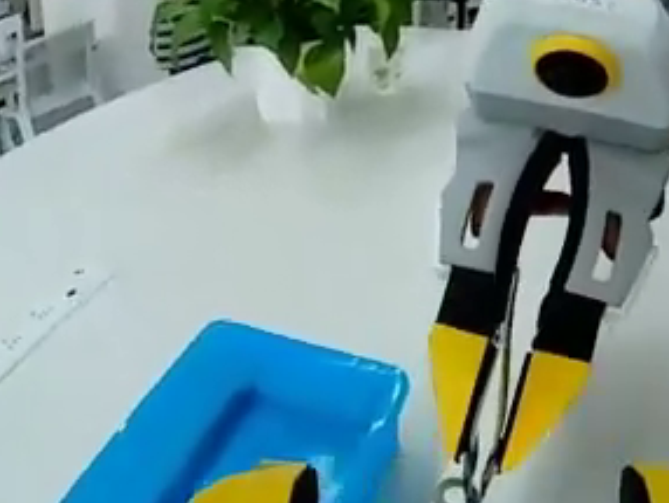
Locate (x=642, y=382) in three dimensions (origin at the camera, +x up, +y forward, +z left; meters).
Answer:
(-0.088, 0.267, -0.194)

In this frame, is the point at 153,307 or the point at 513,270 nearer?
the point at 513,270

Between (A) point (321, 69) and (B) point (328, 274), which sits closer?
(B) point (328, 274)

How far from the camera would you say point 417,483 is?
23.7cm

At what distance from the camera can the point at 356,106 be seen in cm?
81.4

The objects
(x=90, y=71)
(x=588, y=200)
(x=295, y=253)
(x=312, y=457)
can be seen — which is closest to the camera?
(x=588, y=200)

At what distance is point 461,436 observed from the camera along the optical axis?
0.522 ft

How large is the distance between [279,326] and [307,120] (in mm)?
463

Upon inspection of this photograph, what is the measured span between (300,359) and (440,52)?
1.200m

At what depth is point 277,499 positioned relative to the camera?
0.310ft

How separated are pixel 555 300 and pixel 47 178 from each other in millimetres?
749

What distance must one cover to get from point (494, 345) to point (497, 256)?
0.105ft

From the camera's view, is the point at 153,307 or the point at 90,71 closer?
the point at 153,307

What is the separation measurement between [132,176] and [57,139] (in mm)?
377

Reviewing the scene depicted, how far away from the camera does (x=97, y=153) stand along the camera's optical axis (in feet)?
2.417

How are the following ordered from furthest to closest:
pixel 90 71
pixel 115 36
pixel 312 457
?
1. pixel 115 36
2. pixel 90 71
3. pixel 312 457

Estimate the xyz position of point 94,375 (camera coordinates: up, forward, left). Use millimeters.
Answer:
(-87, 325, 181)

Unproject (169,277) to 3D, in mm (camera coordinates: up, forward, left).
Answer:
(-22, 423, 148)

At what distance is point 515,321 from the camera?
336mm

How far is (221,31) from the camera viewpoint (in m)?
0.644

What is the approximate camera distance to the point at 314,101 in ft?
2.395

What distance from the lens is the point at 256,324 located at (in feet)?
1.185

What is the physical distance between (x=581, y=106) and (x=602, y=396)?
205 mm
